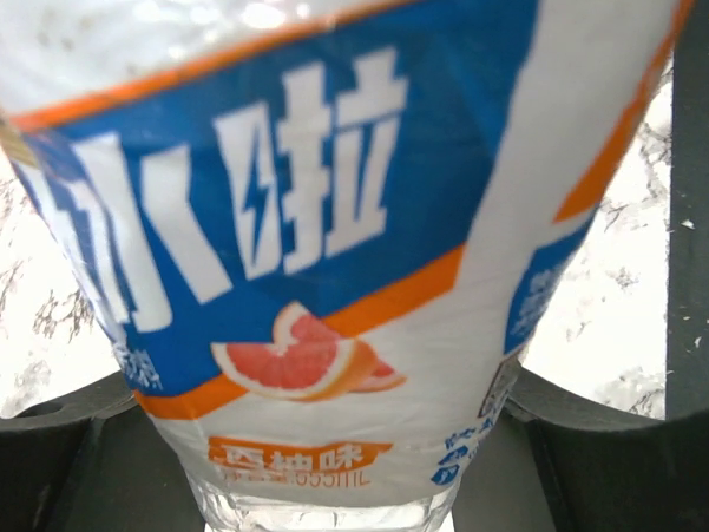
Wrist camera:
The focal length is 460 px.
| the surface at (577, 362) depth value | 22.5cm |
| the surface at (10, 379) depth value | 34.5cm |
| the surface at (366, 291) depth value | 5.2cm |
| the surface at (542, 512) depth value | 7.1cm |
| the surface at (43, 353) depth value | 34.3cm |
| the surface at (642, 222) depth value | 23.8cm |
